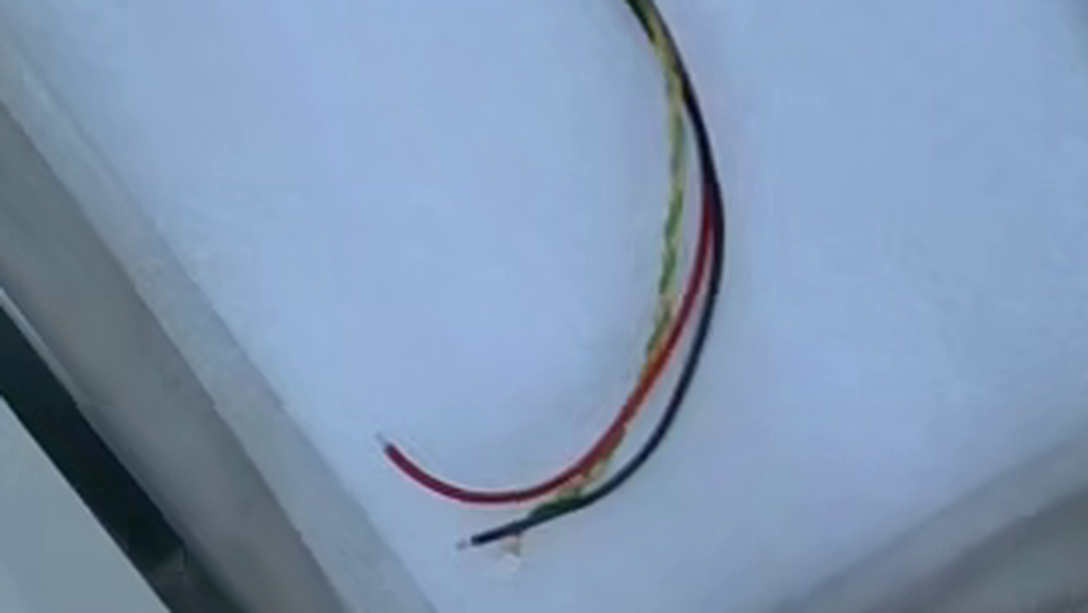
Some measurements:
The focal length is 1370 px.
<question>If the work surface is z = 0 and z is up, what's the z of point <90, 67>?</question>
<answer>approximately 0.0 cm</answer>
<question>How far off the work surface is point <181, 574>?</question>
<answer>approximately 3.0 cm</answer>
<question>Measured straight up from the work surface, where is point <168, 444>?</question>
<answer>approximately 1.8 cm</answer>
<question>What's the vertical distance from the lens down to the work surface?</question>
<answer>approximately 21.8 cm</answer>
